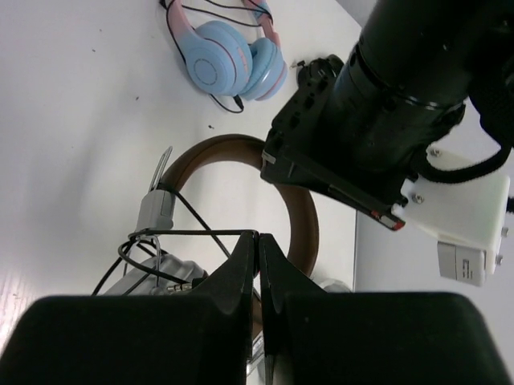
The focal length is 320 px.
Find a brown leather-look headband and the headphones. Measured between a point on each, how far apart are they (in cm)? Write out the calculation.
Brown leather-look headband: pixel (242, 148), depth ~ 25.3 cm
Headphones: pixel (227, 67), depth ~ 37.1 cm
Difference in the image plane ~ 11.6 cm
Depth difference = 37.1 - 25.3 = 11.8 cm
Total distance = sqrt(difference in the image plane**2 + depth difference**2) = sqrt(11.6**2 + 11.8**2) = 16.5 cm
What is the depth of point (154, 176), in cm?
36.9
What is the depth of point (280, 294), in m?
0.08
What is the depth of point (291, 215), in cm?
27.3
